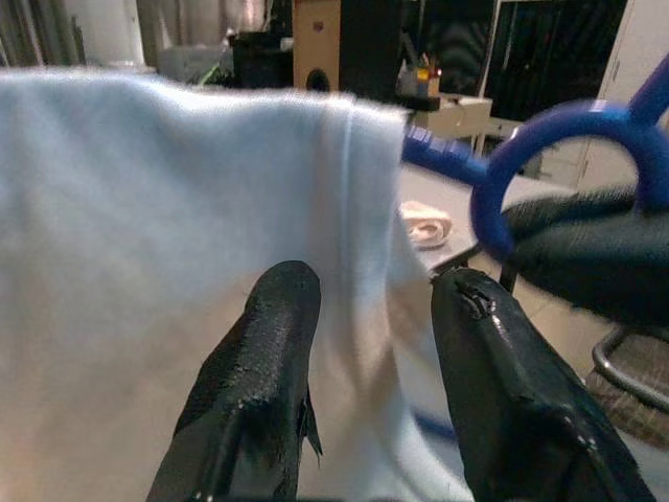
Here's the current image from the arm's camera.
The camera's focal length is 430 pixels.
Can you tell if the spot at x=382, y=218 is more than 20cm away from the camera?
no
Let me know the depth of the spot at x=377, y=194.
9.8cm, roughly.
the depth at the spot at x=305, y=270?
The depth is 8.7cm.
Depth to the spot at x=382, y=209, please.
About 9.9cm from the camera.
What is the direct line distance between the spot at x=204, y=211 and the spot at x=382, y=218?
4.4cm
